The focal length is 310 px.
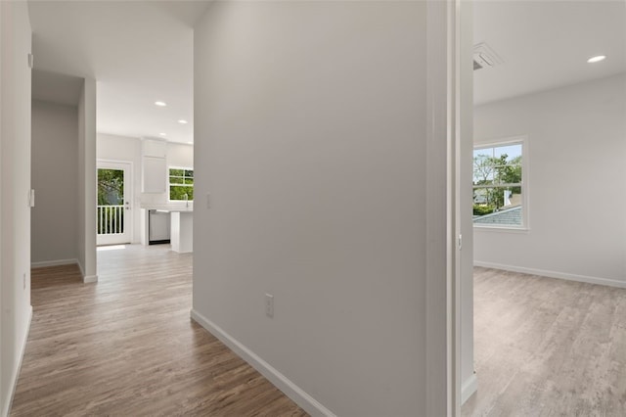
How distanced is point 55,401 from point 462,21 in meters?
2.71

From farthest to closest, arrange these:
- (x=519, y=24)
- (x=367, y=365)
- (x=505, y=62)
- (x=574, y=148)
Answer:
1. (x=574, y=148)
2. (x=505, y=62)
3. (x=519, y=24)
4. (x=367, y=365)

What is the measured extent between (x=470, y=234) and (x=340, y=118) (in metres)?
0.92

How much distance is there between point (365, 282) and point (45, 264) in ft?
18.8

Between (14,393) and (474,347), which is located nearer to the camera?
(14,393)

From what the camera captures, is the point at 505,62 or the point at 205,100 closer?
the point at 205,100

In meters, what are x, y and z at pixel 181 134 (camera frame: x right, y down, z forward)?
(-3.04, -1.71, 7.07)

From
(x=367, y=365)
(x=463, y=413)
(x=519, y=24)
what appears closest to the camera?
(x=367, y=365)

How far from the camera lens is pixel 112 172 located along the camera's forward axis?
708 centimetres

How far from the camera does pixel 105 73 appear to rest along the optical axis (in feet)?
12.3

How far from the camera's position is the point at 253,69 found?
6.21 ft

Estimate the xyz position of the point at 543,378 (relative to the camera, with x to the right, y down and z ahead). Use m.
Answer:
(1.33, 0.98, 1.77)

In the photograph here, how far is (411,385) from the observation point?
42.4 inches

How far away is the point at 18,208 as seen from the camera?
1879mm

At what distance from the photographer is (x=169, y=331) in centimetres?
238

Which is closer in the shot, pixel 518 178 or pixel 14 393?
pixel 14 393

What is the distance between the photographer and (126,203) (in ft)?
23.7

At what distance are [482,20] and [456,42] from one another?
7.06 feet

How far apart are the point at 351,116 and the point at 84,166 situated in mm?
3999

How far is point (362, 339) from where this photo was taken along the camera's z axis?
1.24 meters

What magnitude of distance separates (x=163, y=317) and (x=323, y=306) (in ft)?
6.20

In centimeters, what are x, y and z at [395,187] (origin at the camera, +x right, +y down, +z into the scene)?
(30, -8, 112)

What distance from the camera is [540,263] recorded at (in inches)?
171
